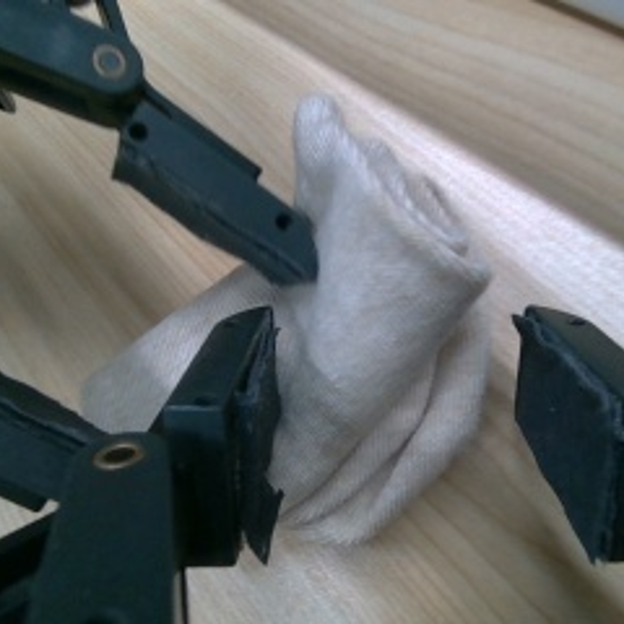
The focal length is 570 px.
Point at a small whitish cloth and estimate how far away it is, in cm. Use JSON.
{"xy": [383, 336], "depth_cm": 8.5}
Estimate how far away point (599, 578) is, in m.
0.100
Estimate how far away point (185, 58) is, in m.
0.180
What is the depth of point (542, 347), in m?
0.083
